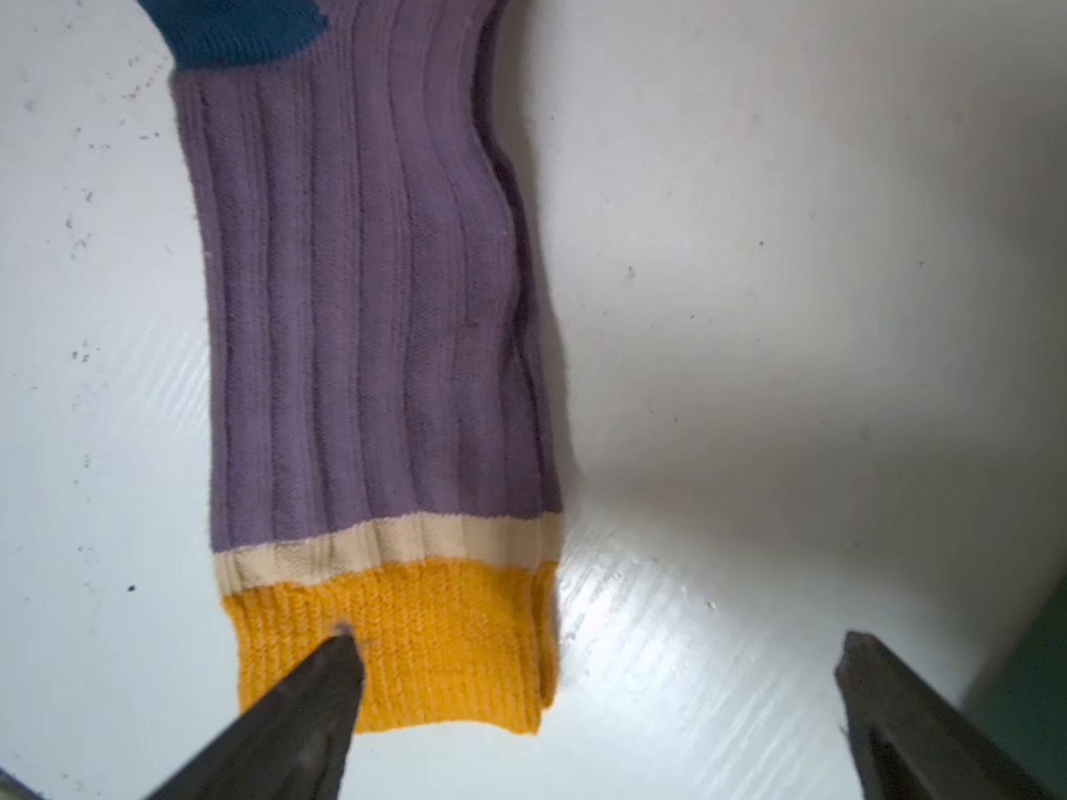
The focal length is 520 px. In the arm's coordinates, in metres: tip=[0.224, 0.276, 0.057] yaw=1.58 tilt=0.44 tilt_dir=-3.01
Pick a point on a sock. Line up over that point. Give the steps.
Sock: at (386, 484)
Where the gripper would land: (601, 558)
Gap right in the picture ≈ -0.056 m
Gap up in the picture ≈ 0.021 m
Picture right, in the arm's axes = (cos(yaw), sin(yaw)) = (cos(1.58), sin(1.58)) = (-0.009, 1.000)
Picture up, in the arm's axes = (-sin(yaw), cos(yaw)) = (-1.000, -0.009)
Move = gap right · picture right + gap up · picture up = -0.056 · (-0.009, 1.000) + 0.021 · (-1.000, -0.009) = (-0.020, -0.056) m
Goal = tip + move = (0.224, 0.276) + (-0.020, -0.056) = (0.204, 0.220) m
Distance to move = √((-0.020)² + (-0.056)²) = 0.059 m
Lined up before the move (within 0.02 m)? 0.059 ≥ 0.02, so no
